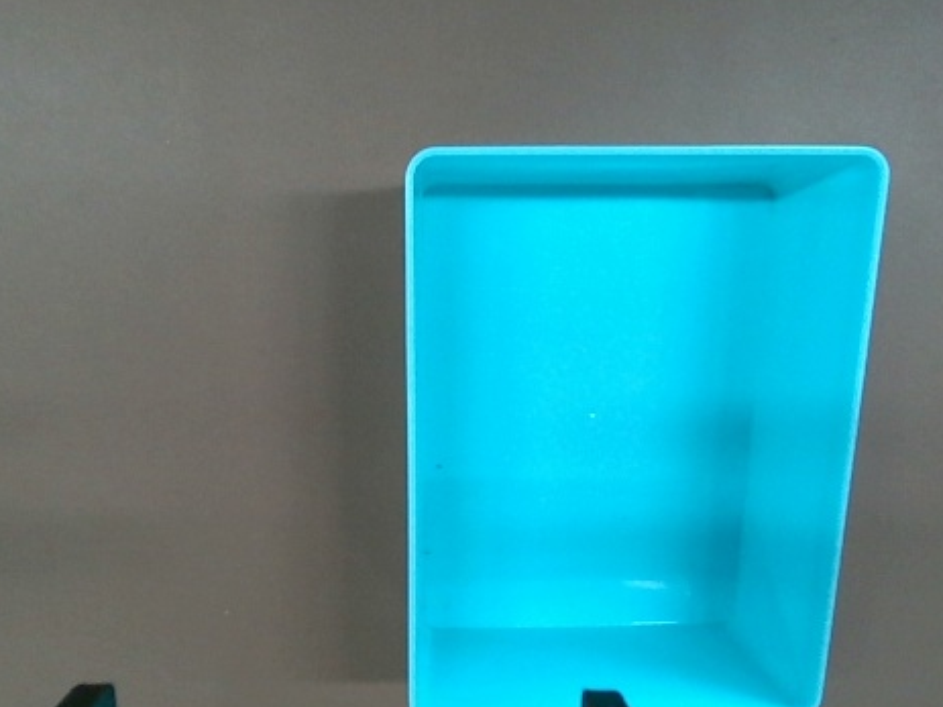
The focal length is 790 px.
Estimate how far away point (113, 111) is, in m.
0.467
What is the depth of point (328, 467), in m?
0.517
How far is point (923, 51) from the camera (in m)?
0.465
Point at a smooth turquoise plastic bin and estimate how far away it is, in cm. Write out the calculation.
Location: (640, 320)
Opposite edges: (410, 437), (854, 437)
Size in pixels = 854 − 410 = 444 px
Actual size ≈ 25.4 cm
Depth = focal length × actual size ÷ size in pixels = 790 × 25.4 ÷ 444 = 45.2 cm
